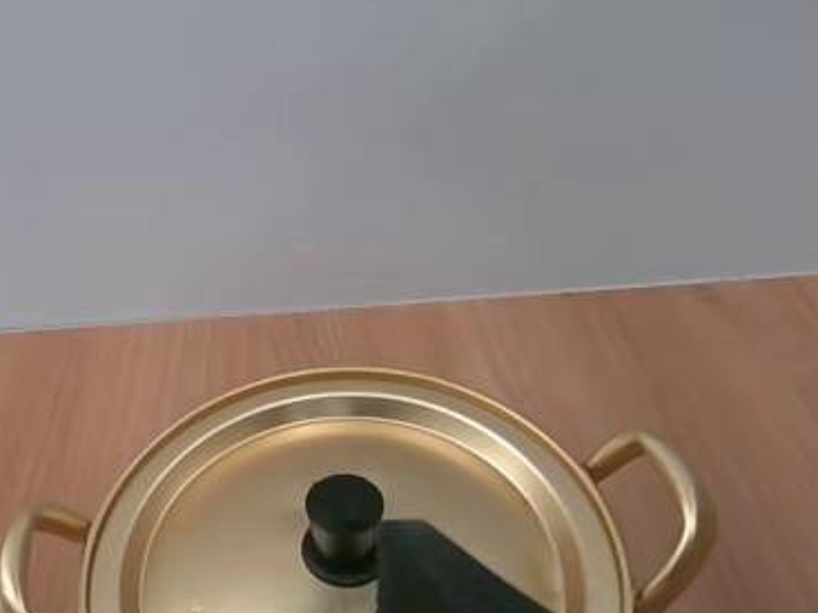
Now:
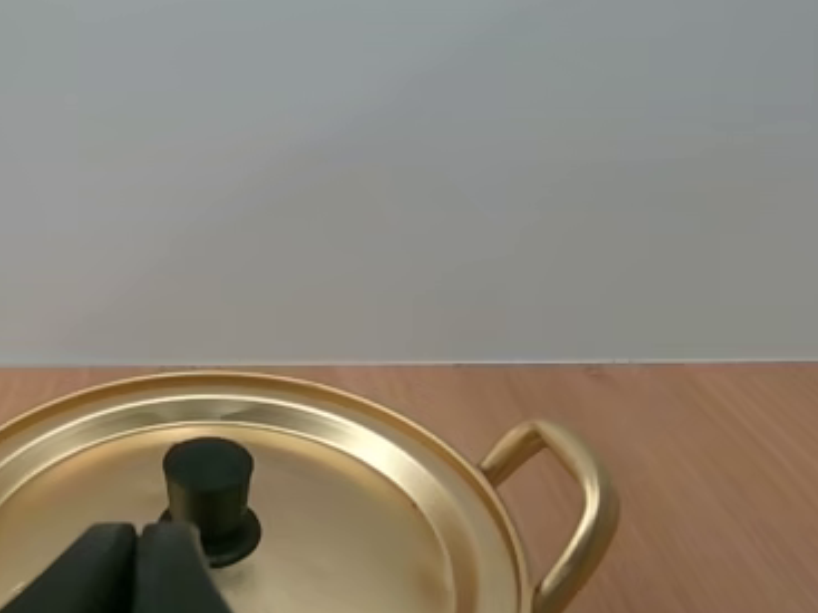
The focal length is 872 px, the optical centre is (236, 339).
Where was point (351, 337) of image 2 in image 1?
[458, 274]
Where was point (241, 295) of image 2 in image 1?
[350, 245]
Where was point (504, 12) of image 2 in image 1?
out of view
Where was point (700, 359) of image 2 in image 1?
[817, 269]
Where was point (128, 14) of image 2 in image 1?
[223, 0]
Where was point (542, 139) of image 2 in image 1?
[651, 76]
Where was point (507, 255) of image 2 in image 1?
[614, 188]
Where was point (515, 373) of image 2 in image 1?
[623, 300]
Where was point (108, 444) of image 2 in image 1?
[247, 447]
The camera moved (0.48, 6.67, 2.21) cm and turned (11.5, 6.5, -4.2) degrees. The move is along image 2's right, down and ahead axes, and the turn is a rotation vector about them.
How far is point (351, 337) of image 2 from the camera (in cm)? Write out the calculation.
Same point in image 1: (458, 274)
Lens distortion: small
With the camera's turn undone = (458, 274) rotated by (-11.5, -6.5, 4.2) degrees = (354, 462)
Shift in y = 462 - 337 = 125 px
Pixels from centre = 462 - 339 = 123 px
Depth = (focal length * move down - pixels from centre * move ahead) / shift = (872 * 6.67 - 123 * 2.21) / 125 = (5816.24 - 271.83) / 125 = 5544.41 / 125 = 44.4 cm
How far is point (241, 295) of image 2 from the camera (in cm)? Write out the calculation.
Same point in image 1: (350, 245)
Lens distortion: small
With the camera's turn undone = (350, 245) rotated by (-11.5, -6.5, 4.2) degrees = (250, 426)
Shift in y = 426 - 295 = 131 px
Pixels from centre = 426 - 339 = 87 px
Depth = (focal length * move down - pixels from centre * move ahead) / shift = (872 * 6.67 - 87 * 2.21) / 131 = (5816.24 - 192.27) / 131 = 5623.97 / 131 = 42.9 cm
